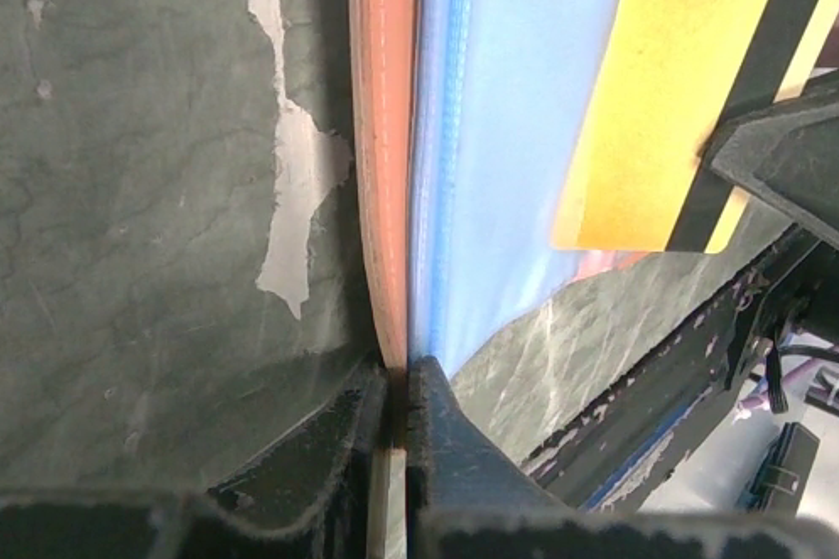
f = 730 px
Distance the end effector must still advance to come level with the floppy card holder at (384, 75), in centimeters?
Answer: 1.1 cm
